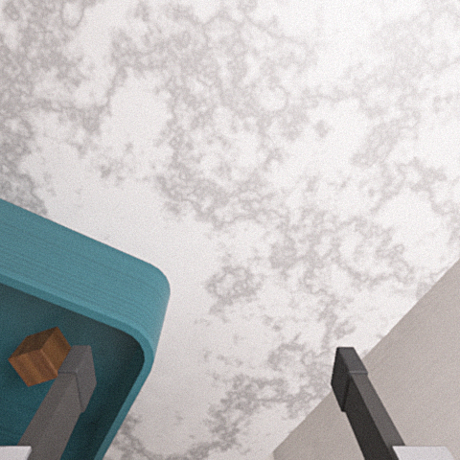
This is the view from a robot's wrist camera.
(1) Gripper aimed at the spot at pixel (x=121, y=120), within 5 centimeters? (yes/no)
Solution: no
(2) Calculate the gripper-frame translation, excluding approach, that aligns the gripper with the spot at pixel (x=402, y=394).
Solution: right by 22.2 centimeters and down by 22.0 centimeters
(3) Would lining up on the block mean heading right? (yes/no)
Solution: no
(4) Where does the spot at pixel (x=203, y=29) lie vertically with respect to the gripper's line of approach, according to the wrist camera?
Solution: up by 14.5 centimeters
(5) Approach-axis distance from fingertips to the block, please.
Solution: about 7.3 centimeters
